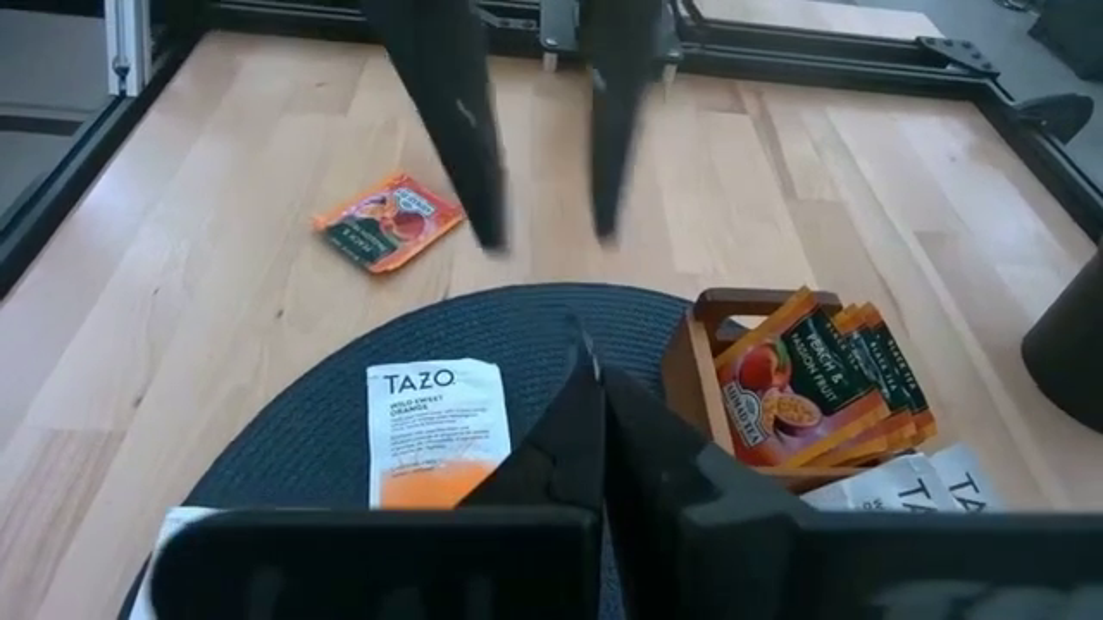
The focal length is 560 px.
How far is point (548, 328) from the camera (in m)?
0.32
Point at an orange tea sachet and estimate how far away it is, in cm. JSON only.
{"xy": [397, 217], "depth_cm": 35.3}
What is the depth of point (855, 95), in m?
0.52
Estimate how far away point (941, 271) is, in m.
0.39
